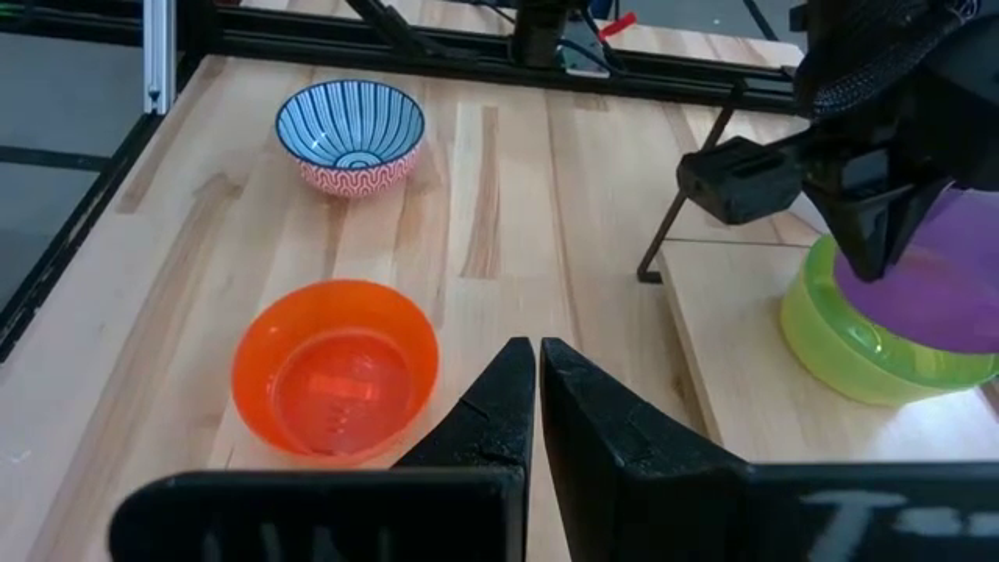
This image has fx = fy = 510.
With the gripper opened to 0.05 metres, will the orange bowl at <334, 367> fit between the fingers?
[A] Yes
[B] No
B

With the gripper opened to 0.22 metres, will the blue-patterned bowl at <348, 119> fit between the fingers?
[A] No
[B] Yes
B

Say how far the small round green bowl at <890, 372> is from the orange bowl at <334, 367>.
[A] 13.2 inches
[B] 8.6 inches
A

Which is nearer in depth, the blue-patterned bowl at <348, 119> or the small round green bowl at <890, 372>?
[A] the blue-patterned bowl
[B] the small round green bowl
B

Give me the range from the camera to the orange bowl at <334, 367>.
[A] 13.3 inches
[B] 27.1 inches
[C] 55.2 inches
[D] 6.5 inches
A

